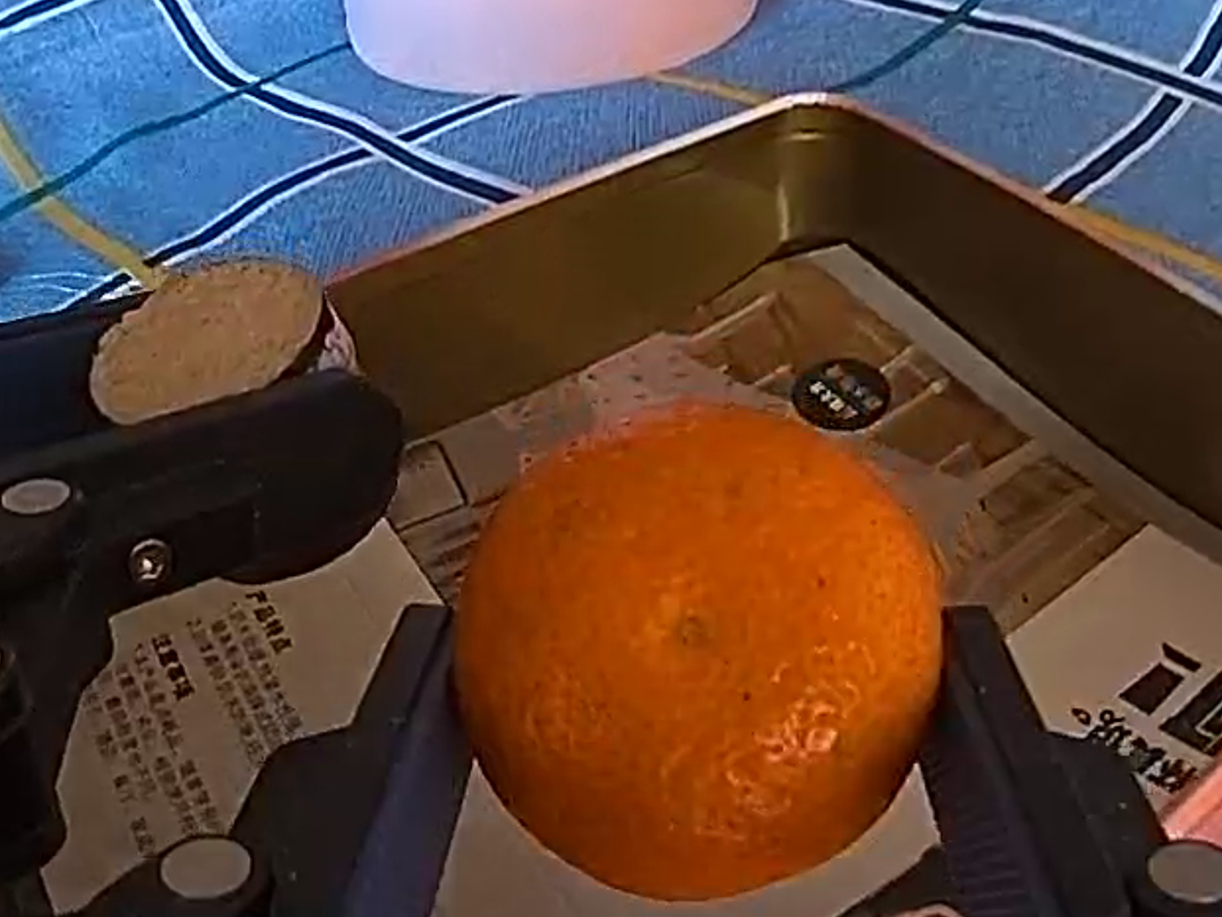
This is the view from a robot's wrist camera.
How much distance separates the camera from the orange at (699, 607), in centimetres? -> ~9.8 centimetres
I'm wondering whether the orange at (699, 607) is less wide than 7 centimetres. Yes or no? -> yes
